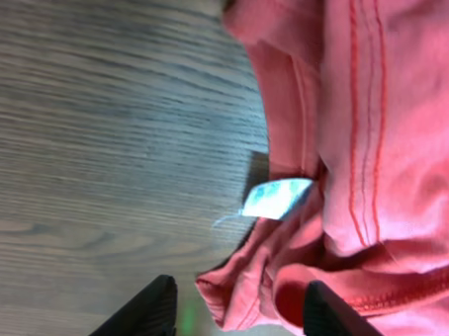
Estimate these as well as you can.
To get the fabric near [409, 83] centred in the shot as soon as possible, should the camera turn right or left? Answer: right
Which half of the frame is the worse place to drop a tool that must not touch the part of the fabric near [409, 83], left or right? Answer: right
